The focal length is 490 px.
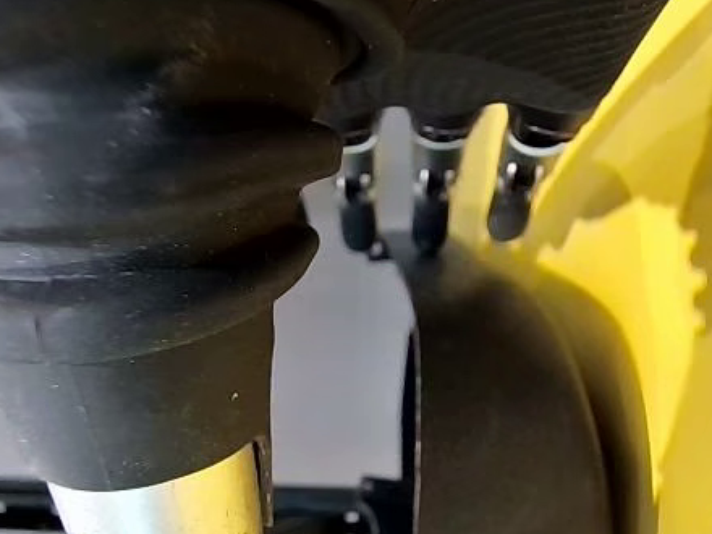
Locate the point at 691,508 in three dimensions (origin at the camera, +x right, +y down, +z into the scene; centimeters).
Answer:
(9.8, 7.1, 13.6)

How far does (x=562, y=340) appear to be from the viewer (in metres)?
0.162

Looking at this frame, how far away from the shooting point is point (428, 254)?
17.6cm

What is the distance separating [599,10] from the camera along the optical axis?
0.259ft

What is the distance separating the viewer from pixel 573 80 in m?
0.098

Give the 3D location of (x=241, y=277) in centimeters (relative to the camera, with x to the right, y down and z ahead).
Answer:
(-1.4, 0.1, 6.3)

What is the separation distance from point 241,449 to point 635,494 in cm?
14.4

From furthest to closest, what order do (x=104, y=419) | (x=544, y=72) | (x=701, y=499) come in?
(x=701, y=499), (x=544, y=72), (x=104, y=419)

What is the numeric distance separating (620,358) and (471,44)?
0.436ft

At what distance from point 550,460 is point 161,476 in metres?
0.104

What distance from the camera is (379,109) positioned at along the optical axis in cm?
11.9

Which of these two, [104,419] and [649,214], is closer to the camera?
[104,419]

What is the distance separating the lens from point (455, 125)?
0.431 ft

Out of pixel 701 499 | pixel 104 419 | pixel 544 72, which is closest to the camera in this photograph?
pixel 104 419

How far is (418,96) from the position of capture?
10.5cm

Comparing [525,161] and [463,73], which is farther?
[525,161]

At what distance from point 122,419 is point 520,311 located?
12.4cm

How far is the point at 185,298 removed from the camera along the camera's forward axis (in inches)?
2.37

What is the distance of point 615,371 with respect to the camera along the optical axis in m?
0.172

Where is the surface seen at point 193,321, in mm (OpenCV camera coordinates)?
(-20, 7, 61)

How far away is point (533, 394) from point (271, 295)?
99 millimetres

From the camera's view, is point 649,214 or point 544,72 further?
point 649,214
